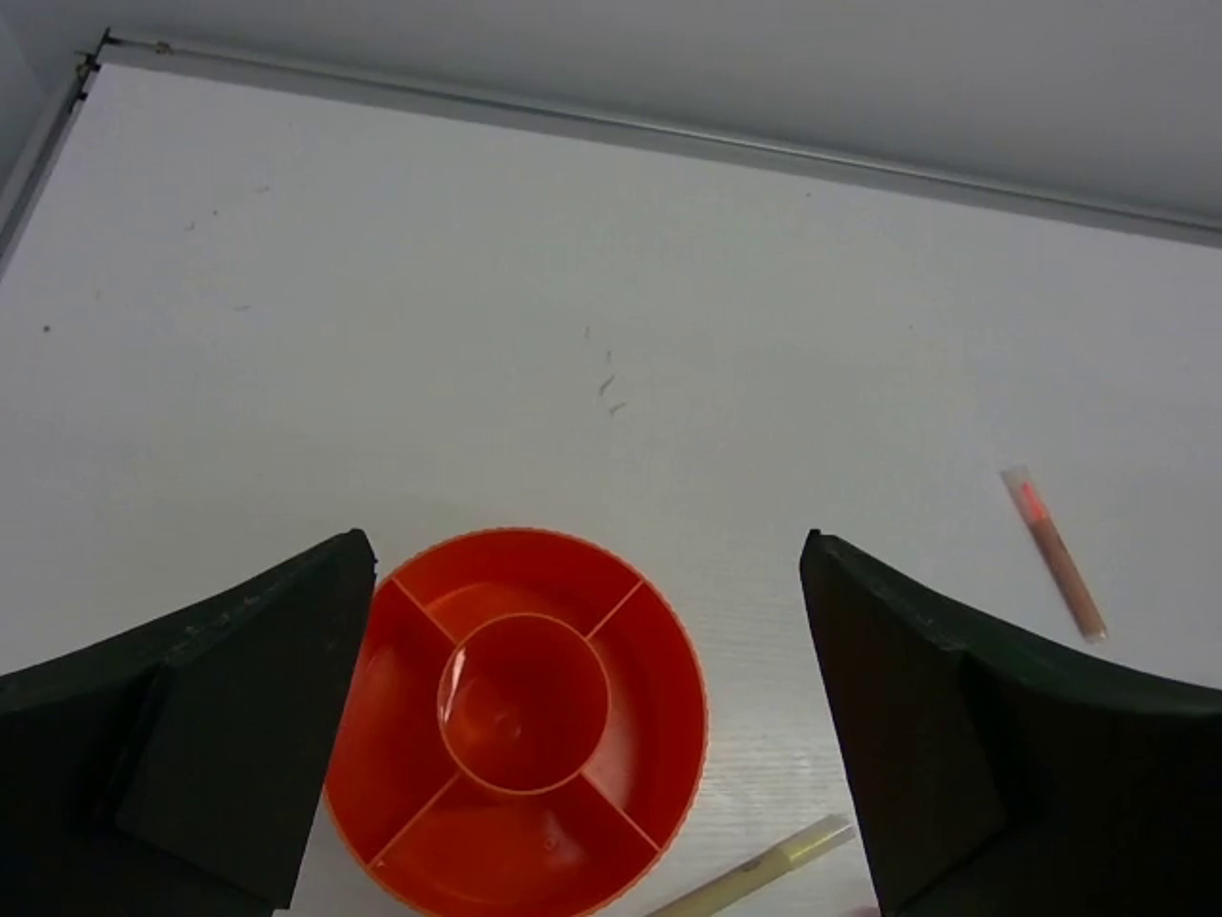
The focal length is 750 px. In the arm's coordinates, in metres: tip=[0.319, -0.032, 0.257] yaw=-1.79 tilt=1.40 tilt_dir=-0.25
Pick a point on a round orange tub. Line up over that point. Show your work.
Round orange tub: pixel (520, 755)
Spot straight below the gripper: (505, 744)
Offset right in the picture ≈ 0.007 m
Offset up in the picture ≈ -0.005 m
Picture right, in the arm's axes = (cos(yaw), sin(yaw)) = (cos(-1.79), sin(-1.79)) = (-0.217, -0.976)
Picture up, in the arm's axes = (-sin(yaw), cos(yaw)) = (0.976, -0.217)
Move = offset right · picture right + offset up · picture up = 0.007 · (-0.217, -0.976) + (-0.005) · (0.976, -0.217) = (-0.006, -0.006) m
Goal = tip + move = (0.319, -0.032) + (-0.006, -0.006) = (0.313, -0.038) m
Length of the move = √((-0.006)² + (-0.006)²) = 0.008 m
Lined up before the move (within 0.02 m)? 0.008 < 0.02, so yes
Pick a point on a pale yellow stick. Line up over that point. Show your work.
Pale yellow stick: pixel (829, 831)
Spot straight below the gripper: (505, 744)
Offset right in the picture ≈ 0.166 m
Offset up in the picture ≈ -0.032 m
Picture right, in the arm's axes = (cos(yaw), sin(yaw)) = (cos(-1.79), sin(-1.79)) = (-0.217, -0.976)
Picture up, in the arm's axes = (-sin(yaw), cos(yaw)) = (0.976, -0.217)
Move = offset right · picture right + offset up · picture up = 0.166 · (-0.217, -0.976) + (-0.032) · (0.976, -0.217) = (-0.067, -0.155) m
Goal = tip + move = (0.319, -0.032) + (-0.067, -0.155) = (0.252, -0.187) m
Length of the move = √((-0.067)² + (-0.155)²) = 0.169 m
Lined up before the move (within 0.02 m)? 0.169 ≥ 0.02, so no
